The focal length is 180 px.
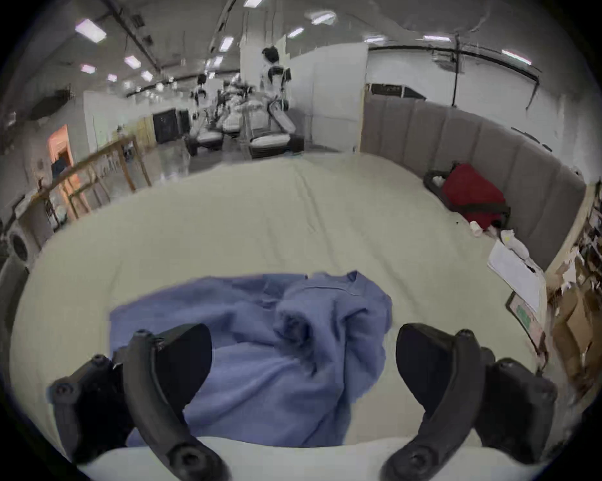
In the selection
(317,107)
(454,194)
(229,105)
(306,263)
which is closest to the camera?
(306,263)

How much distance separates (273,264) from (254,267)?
3.1 centimetres

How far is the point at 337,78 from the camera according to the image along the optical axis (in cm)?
192.4

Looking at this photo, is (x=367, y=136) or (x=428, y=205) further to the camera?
(x=367, y=136)

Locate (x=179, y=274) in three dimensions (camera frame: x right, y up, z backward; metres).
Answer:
(-0.203, -0.057, -0.263)

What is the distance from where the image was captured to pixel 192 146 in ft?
8.59

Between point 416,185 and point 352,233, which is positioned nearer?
point 352,233

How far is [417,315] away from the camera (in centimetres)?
21.0

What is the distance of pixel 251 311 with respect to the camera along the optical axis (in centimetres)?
16.5

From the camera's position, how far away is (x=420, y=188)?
552 mm

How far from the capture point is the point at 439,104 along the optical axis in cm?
45.4

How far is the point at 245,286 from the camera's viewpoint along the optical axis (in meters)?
0.24

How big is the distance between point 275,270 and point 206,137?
3.46 metres

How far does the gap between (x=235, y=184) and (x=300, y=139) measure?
6.361 feet

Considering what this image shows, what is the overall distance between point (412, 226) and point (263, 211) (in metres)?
0.35

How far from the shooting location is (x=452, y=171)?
0.48 metres

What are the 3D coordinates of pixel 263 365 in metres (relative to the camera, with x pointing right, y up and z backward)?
(-0.033, -0.107, -0.133)

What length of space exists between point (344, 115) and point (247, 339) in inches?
112.12

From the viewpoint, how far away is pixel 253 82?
4.779ft

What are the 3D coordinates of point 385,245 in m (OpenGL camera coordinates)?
(0.160, -0.009, -0.325)

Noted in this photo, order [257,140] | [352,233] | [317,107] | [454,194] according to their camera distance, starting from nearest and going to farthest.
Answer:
[352,233]
[454,194]
[257,140]
[317,107]

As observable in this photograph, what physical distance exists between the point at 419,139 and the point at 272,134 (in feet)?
6.44

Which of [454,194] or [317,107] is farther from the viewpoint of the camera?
[317,107]
